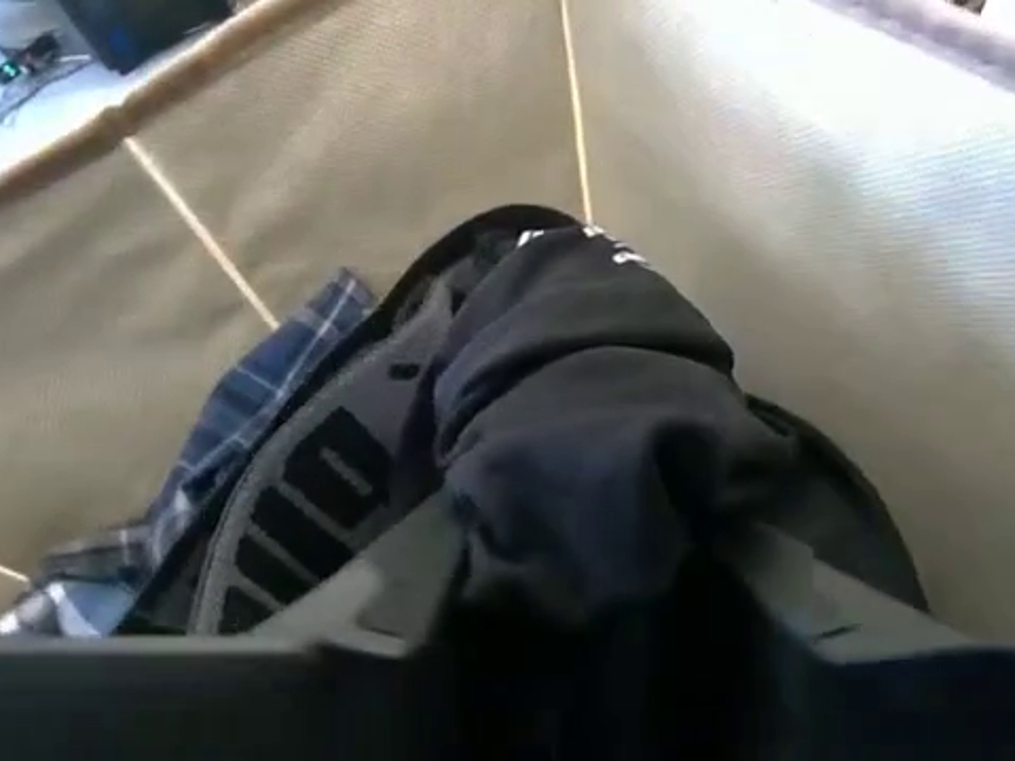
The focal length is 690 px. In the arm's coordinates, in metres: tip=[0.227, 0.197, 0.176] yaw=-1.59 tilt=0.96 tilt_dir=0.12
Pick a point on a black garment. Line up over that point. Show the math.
Black garment: pixel (584, 453)
Where the gripper would land: (576, 506)
Offset right in the image: about 0.004 m
Offset up in the image: about -0.009 m (measured in the arm's xy plane; from this camera angle, the point appears above the landing spot)
Image right, in the arm's axes = (cos(yaw), sin(yaw)) = (cos(-1.59), sin(-1.59)) = (-0.019, -1.000)
Image up, in the arm's axes = (-sin(yaw), cos(yaw)) = (1.000, -0.019)
Move = offset right * image right + offset up * image up = 0.004 * (-0.019, -1.000) + (-0.009) * (1.000, -0.019) = (-0.009, -0.004) m
Target = tip + move = (0.227, 0.197) + (-0.009, -0.004) = (0.218, 0.193) m
Distance to move = sqrt((-0.009)^2 + (-0.004)^2) = 0.010 m
Lined up before moving (within 0.02 m)? 0.010 < 0.02, so yes
